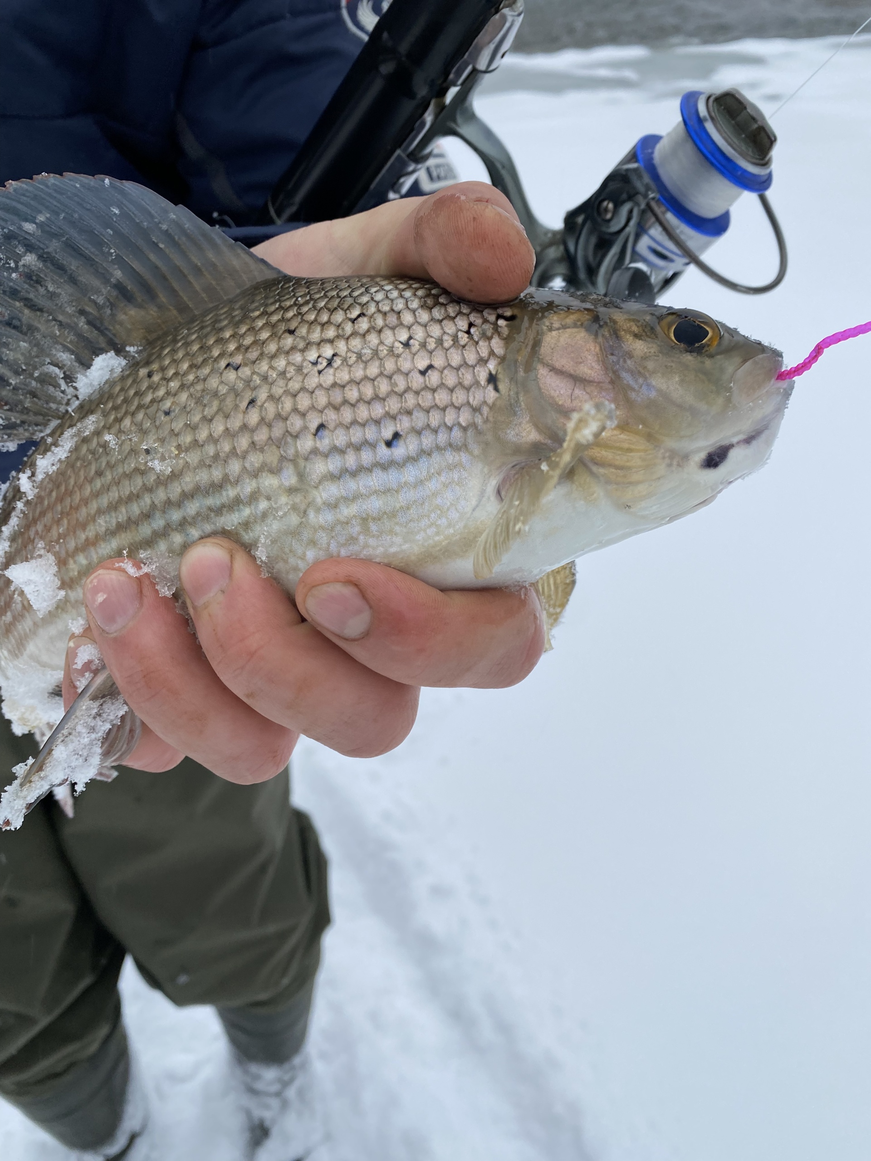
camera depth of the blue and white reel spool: 238 mm
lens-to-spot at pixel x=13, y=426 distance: 172 mm
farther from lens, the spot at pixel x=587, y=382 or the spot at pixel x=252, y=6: the spot at pixel x=252, y=6
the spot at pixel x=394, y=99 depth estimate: 210 mm
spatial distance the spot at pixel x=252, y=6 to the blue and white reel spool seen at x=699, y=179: 116 mm
